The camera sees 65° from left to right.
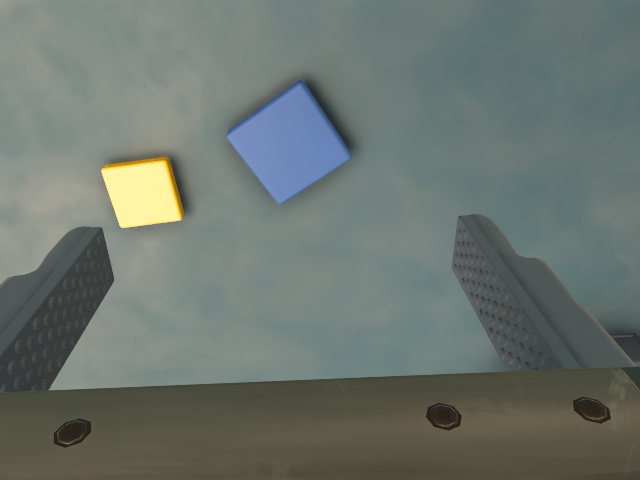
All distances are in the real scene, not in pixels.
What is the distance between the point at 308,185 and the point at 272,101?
0.046m

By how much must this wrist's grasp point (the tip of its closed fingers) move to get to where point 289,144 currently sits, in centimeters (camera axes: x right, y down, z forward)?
(-0.3, -5.0, 8.6)

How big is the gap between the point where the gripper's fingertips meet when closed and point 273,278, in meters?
0.135

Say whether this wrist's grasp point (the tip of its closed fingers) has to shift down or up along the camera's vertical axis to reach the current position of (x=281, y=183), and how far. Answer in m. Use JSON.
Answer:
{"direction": "up", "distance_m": 0.031}

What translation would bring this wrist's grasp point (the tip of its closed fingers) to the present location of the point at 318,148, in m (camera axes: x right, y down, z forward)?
(0.011, -0.048, 0.088)

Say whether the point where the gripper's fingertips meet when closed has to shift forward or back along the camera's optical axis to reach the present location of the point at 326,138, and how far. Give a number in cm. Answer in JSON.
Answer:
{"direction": "forward", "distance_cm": 8.5}

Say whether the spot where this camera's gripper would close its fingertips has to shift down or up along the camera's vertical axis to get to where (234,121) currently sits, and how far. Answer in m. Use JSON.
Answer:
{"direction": "up", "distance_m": 0.062}

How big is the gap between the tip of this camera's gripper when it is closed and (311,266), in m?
0.131

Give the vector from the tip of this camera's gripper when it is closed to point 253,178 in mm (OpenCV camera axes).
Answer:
(-23, -35, 104)

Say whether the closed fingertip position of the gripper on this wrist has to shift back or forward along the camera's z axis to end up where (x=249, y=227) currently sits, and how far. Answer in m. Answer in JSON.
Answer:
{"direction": "forward", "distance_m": 0.117}

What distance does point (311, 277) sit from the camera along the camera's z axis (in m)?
0.297

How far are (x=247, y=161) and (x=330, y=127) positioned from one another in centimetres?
4.5

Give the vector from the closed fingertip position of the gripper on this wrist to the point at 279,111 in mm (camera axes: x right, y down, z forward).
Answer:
(-8, -64, 78)

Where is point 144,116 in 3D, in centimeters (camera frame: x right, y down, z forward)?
(-8.7, -6.1, 25.0)

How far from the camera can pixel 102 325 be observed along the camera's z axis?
305 mm

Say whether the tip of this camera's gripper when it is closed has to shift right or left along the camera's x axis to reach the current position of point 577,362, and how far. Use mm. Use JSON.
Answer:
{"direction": "right", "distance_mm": 62}

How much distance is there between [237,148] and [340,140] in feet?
0.168

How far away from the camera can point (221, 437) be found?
67 mm

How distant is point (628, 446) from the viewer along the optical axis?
0.065 meters

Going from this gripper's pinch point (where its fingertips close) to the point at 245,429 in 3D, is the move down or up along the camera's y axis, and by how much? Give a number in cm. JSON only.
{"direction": "down", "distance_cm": 2.3}
